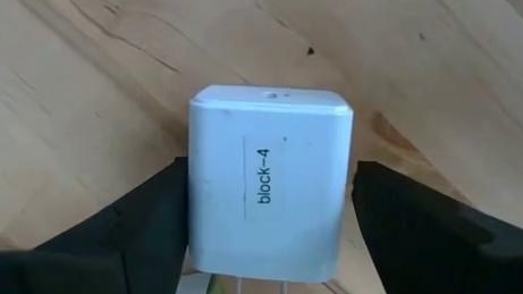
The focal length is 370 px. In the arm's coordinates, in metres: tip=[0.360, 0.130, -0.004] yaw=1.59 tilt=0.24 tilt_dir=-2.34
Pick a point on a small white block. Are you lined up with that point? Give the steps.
Small white block: at (269, 185)
Spot straight below the gripper: (279, 169)
Offset right in the image ≈ -0.001 m
Offset up in the image ≈ 0.005 m, after correcting for the viewing angle (in raw pixels, the point is below the landing spot)
Image right, in the arm's axes = (cos(yaw), sin(yaw)) = (cos(1.59), sin(1.59)) = (-0.019, 1.000)
Image up, in the arm's axes = (-sin(yaw), cos(yaw)) = (-1.000, -0.019)
Move = offset right × image right + offset up × image up = -0.001 × (-0.019, 1.000) + 0.005 × (-1.000, -0.019) = (-0.005, -0.001) m
Target = tip + move = (0.360, 0.130) + (-0.005, -0.001) = (0.355, 0.129) m
Length of the move = √((-0.005)² + (-0.001)²) = 0.005 m
Lined up (within 0.02 m)? 0.005 < 0.02, so yes
